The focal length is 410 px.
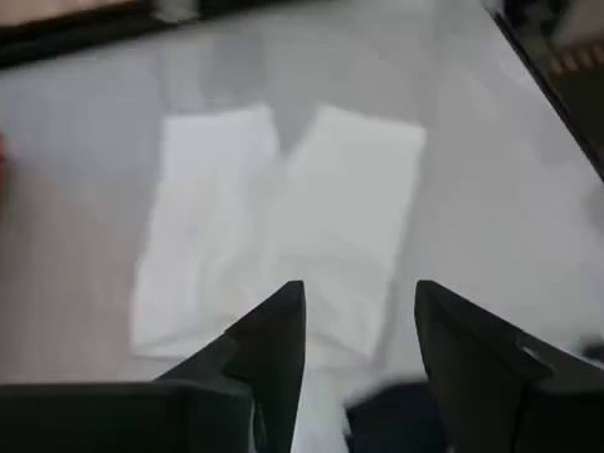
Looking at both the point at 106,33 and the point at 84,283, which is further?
the point at 106,33

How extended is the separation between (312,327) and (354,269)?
73 millimetres

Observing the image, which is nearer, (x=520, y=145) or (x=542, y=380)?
(x=542, y=380)

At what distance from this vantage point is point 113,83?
0.60 m

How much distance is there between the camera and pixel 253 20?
0.64 metres

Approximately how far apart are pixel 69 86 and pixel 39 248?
270 millimetres

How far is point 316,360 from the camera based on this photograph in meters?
0.38

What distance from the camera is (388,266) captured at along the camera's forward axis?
1.358 feet

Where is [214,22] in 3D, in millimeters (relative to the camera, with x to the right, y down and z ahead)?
(-137, -321, 647)

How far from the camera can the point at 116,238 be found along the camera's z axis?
469 mm

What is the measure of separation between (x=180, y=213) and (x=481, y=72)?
1.406 feet

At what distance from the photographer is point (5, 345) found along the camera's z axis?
421 millimetres

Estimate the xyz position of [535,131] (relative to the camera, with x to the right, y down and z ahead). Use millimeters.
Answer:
(281, -115, 476)

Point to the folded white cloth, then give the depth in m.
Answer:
(281,227), 0.450 m

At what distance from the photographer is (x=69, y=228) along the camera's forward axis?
0.48 m

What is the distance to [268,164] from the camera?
49.6cm

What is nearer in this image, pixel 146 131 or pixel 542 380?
pixel 542 380

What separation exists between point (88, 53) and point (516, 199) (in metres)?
0.64
